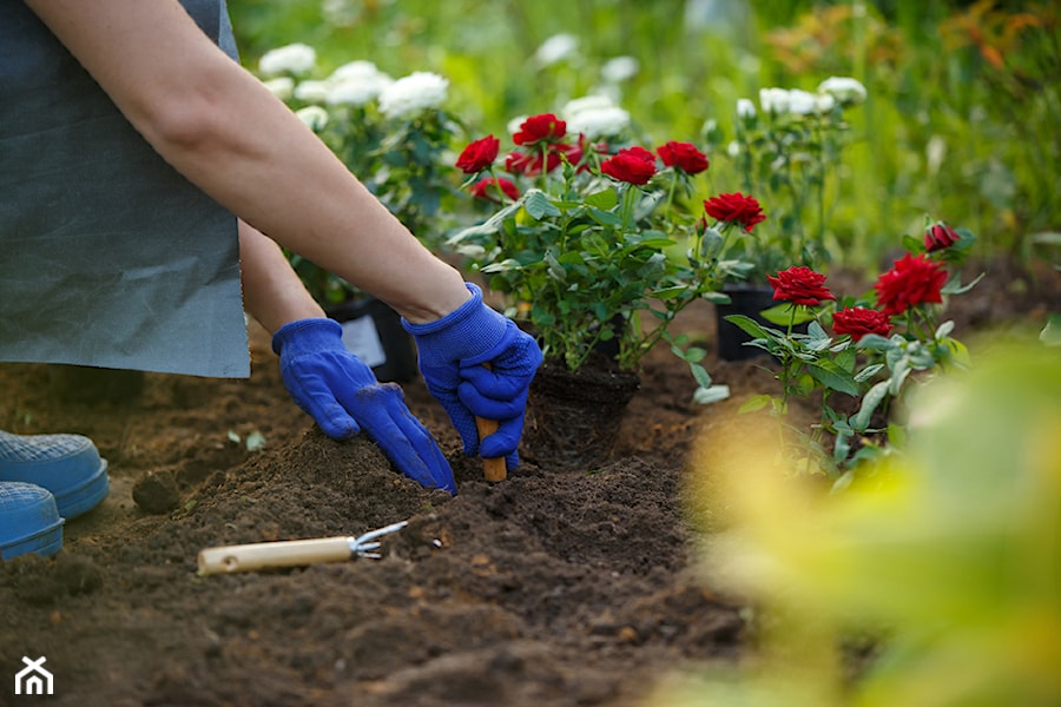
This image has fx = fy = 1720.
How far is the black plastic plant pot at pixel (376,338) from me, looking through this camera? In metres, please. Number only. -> 2.00
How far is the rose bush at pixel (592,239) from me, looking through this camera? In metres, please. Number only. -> 1.66
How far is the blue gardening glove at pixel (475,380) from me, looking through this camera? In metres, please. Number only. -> 1.58
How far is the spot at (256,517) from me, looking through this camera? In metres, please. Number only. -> 1.47
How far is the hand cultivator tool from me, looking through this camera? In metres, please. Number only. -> 1.39
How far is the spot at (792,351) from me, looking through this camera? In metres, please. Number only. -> 1.56
